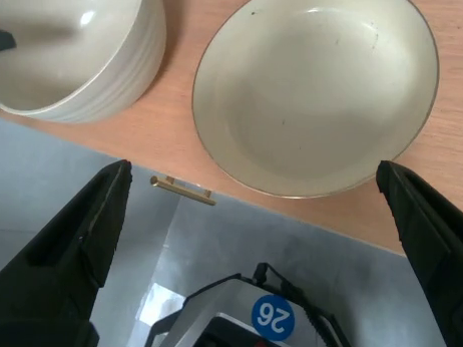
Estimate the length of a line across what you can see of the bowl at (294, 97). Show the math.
True size ~ 16.7 cm
Endpoints: (193, 97), (434, 97)
Size in pixels = 434 - 193 = 241 px
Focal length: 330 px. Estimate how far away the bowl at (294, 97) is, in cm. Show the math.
Distance = focal length * true size / size in pixels = 330 * 16.7 / 241 = 22.9 cm
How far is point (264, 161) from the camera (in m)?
0.244
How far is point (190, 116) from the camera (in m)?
0.277
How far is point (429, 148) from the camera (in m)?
0.208
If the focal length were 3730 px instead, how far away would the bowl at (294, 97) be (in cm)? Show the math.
Distance = focal length * true size / size in pixels = 3730 * 16.7 / 241 = 258.5 cm
